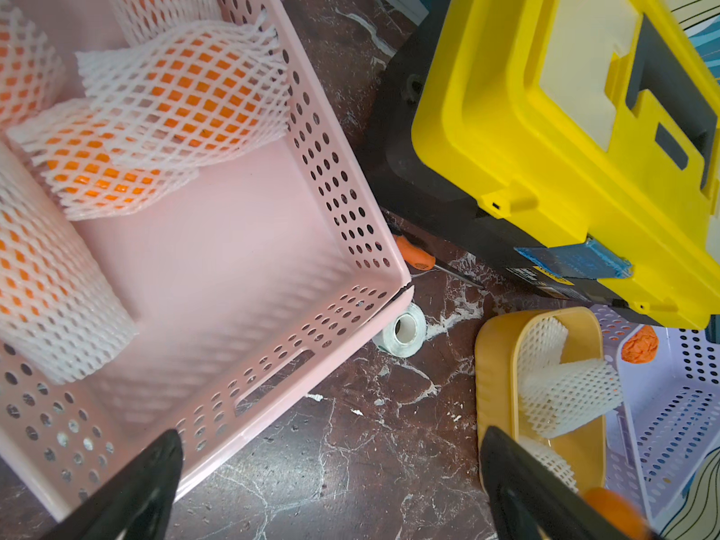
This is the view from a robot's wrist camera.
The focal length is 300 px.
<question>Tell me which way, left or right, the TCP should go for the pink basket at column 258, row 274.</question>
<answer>Hmm, left.</answer>
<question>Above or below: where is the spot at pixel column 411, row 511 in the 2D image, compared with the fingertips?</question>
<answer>In the 2D image, the spot at pixel column 411, row 511 is below the fingertips.</answer>
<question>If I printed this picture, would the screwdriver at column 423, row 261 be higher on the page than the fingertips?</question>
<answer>Yes.</answer>
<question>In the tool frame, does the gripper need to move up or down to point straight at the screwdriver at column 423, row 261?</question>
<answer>It's down in the gripper's frame.</answer>
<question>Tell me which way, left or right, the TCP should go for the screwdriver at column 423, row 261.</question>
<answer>Hmm, right.</answer>
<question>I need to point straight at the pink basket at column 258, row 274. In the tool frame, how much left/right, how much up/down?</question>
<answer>Move 6.6 cm left and 4.0 cm down.</answer>
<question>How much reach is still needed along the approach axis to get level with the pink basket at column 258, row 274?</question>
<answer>Around 18.1 cm forward.</answer>
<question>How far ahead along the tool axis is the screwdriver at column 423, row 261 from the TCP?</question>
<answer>23.2 cm along the approach axis.</answer>
